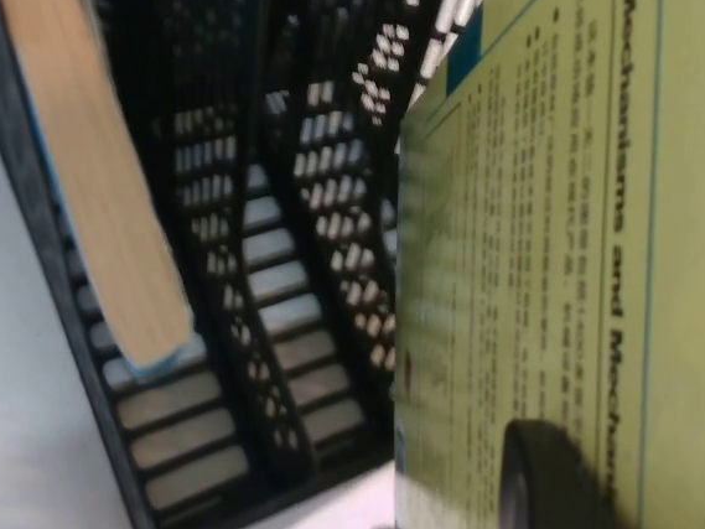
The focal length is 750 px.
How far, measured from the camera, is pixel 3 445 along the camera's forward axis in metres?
0.443

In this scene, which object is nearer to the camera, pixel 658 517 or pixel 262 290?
pixel 658 517

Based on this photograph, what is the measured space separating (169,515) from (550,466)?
353mm

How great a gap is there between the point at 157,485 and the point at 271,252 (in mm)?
158

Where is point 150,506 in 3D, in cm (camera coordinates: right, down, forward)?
(-10.8, 13.0, 39.8)

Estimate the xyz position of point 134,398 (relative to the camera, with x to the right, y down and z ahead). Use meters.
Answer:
(-0.125, 0.077, 0.426)

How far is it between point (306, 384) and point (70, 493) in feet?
0.512

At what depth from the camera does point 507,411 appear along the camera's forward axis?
14.6 cm

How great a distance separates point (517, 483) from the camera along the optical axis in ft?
0.328

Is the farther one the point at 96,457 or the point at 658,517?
the point at 96,457

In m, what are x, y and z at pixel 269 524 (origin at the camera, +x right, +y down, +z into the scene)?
(-0.042, 0.133, 0.379)

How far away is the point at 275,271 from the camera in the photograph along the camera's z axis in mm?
474

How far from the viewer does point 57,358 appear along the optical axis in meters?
0.470

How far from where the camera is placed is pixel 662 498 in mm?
92

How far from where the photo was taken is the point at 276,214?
489mm

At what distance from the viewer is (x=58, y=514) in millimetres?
440

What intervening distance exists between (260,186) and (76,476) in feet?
0.703

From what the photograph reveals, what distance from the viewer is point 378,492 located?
40.8 centimetres

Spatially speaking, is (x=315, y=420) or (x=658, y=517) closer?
(x=658, y=517)

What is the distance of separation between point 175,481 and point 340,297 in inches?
5.82

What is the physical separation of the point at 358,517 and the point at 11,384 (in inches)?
9.03
